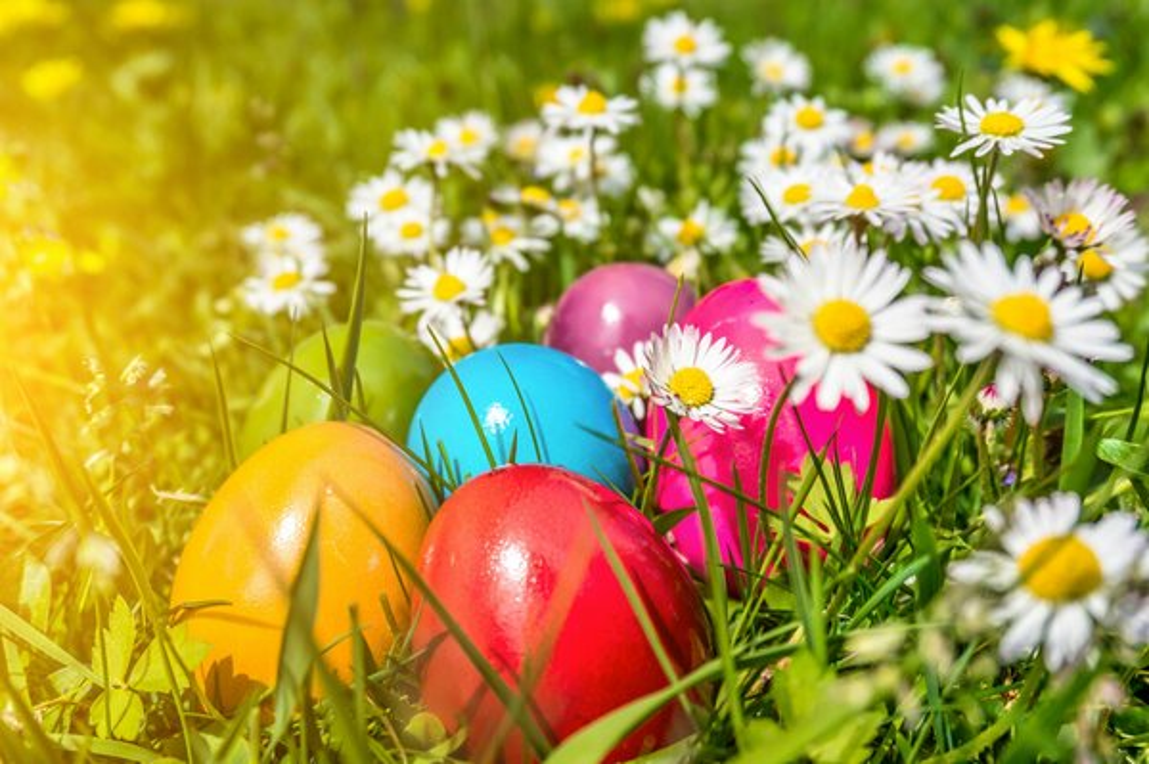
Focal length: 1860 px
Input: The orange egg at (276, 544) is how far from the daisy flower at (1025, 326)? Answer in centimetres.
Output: 13.2 cm.
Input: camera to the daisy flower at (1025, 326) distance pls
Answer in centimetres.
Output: 26.7 cm.
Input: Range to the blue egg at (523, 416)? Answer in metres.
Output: 0.363 m.
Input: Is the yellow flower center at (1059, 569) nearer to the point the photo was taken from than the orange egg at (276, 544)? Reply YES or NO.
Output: YES.
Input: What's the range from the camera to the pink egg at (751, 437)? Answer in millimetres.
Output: 346 mm.
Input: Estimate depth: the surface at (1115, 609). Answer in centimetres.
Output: 26.7 cm.
